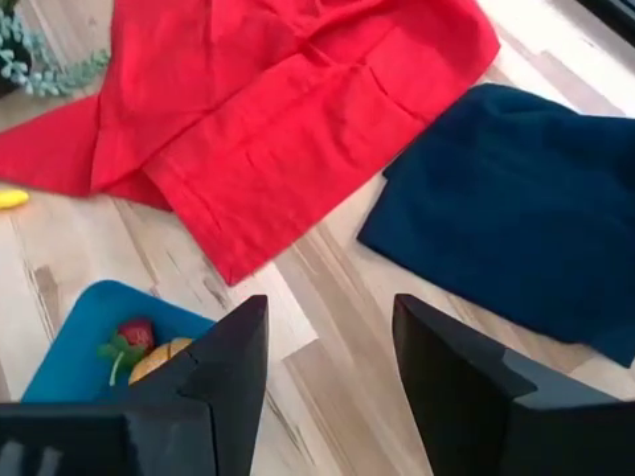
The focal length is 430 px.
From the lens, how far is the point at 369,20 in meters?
0.435

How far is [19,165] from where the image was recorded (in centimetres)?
36.6

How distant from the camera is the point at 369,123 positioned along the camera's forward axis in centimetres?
39.2

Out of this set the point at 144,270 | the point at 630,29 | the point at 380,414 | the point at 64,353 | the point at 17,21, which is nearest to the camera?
the point at 64,353

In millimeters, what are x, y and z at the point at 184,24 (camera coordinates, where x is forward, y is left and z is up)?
(440, 140, 224)

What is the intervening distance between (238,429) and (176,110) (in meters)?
0.372

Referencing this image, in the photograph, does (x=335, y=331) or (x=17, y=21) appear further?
(x=17, y=21)

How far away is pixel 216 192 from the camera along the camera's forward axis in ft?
1.192

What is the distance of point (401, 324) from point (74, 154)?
1.244ft

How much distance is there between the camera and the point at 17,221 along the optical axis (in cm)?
35.5

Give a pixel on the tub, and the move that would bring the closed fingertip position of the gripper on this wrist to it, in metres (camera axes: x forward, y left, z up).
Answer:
[93, 345], offset (0.177, 0.160, -0.056)

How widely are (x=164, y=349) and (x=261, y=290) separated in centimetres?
8.5

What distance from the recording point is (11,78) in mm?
377

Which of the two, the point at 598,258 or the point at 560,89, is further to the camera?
the point at 560,89

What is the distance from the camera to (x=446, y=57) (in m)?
0.421

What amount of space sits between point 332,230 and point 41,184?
0.262m

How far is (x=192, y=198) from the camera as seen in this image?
358 millimetres

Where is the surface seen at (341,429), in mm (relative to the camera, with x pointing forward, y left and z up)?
(298, -17, -133)
